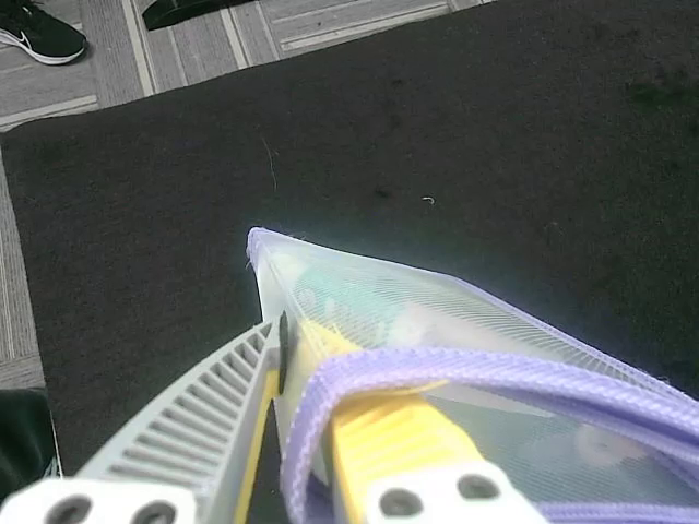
<question>For my depth test, please say which of the spot at (152, 81) and the spot at (658, 34) is the farther object.</question>
<answer>spot at (152, 81)</answer>
<question>Which lies at a shorter distance from the camera: the spot at (641, 190) or the spot at (140, 438)?</question>
<answer>spot at (140, 438)</answer>
<question>whats closer to the camera the spot at (70, 84) or the spot at (85, 283)</question>
<answer>spot at (85, 283)</answer>
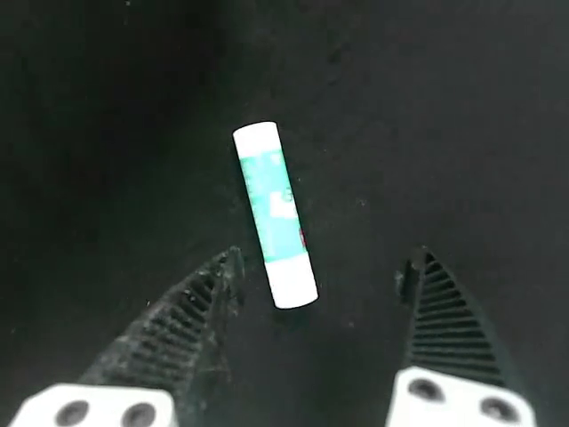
<question>For my depth test, please say which of the spot at (55, 285) and the spot at (314, 228) is the farther object.</question>
<answer>spot at (314, 228)</answer>
